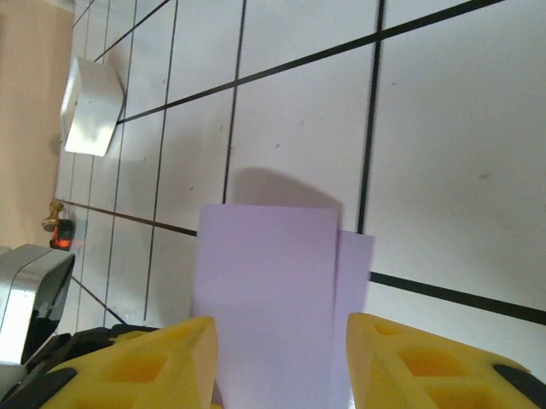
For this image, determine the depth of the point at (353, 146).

146 mm

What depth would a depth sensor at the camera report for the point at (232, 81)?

216 mm

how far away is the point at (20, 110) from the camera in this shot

594 mm

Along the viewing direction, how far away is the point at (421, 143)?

125 mm

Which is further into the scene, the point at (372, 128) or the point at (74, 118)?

the point at (74, 118)

